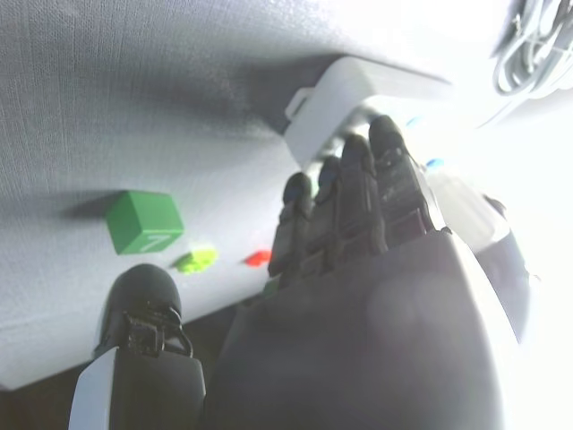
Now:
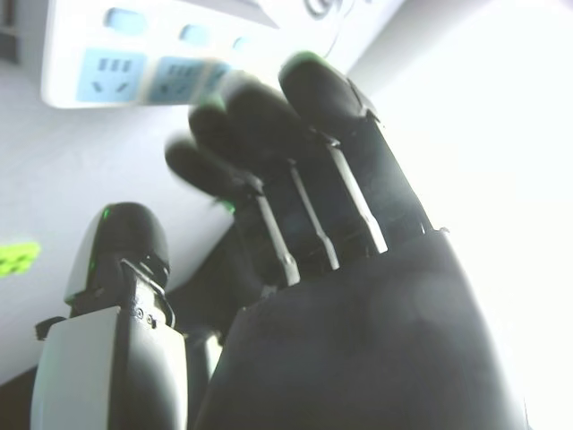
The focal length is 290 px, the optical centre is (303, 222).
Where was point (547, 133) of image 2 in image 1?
out of view
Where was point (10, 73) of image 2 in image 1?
[272, 130]
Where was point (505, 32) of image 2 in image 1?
out of view
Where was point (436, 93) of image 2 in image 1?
out of view
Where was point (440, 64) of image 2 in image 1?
out of view
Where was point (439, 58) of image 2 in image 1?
out of view
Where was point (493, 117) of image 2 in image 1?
out of view
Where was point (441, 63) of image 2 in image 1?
out of view
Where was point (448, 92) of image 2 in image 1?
out of view
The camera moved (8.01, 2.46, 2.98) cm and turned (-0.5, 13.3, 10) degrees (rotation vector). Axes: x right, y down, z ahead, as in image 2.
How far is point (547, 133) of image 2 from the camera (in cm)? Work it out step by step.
Match in image 1: out of view, so can't triangulate
Depth ≈ 44.0 cm
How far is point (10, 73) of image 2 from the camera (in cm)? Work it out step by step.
Match in image 1: (272, 130)
Lens distortion: too large to triangulate
Depth ≈ 14.5 cm
